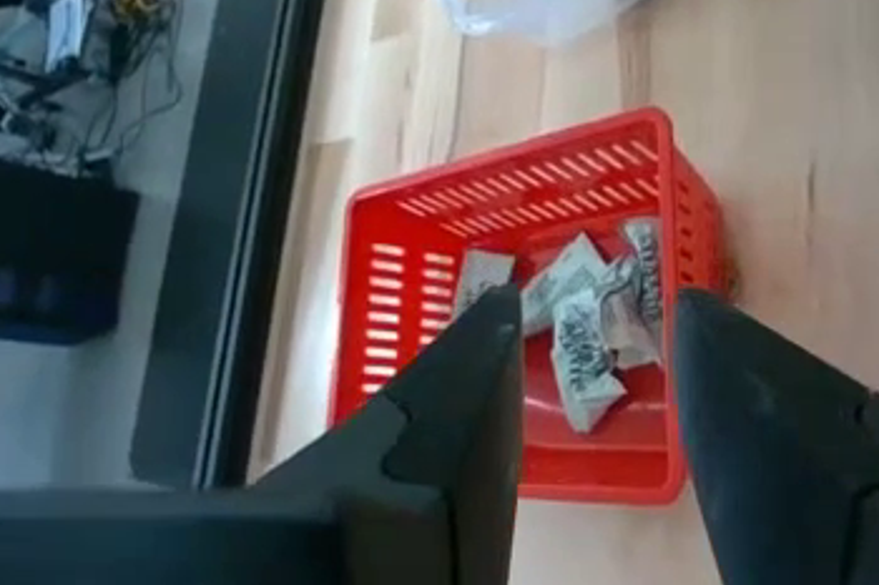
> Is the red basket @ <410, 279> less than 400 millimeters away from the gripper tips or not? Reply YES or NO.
YES.
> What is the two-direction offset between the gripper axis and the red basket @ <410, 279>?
Left: 59 millimeters / down: 98 millimeters.
